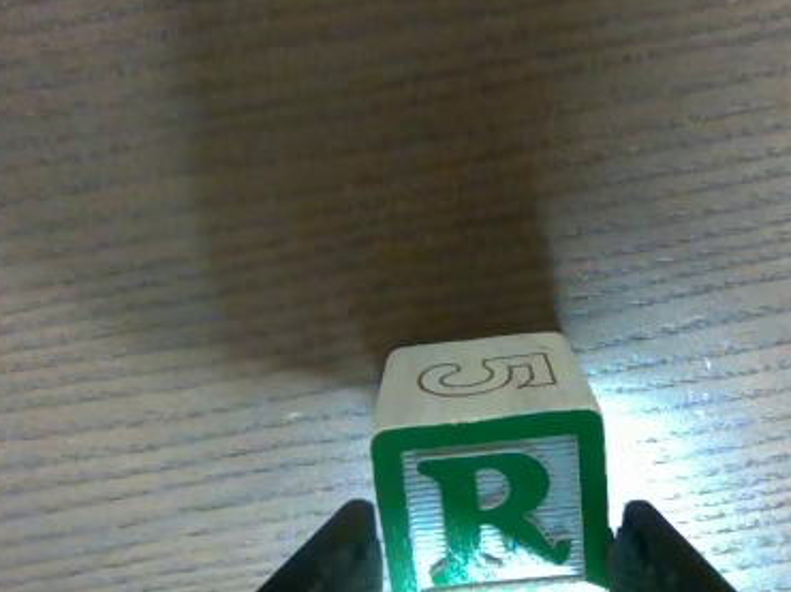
How about the green-faced cube, does it exceed 0.066 meters across?

No

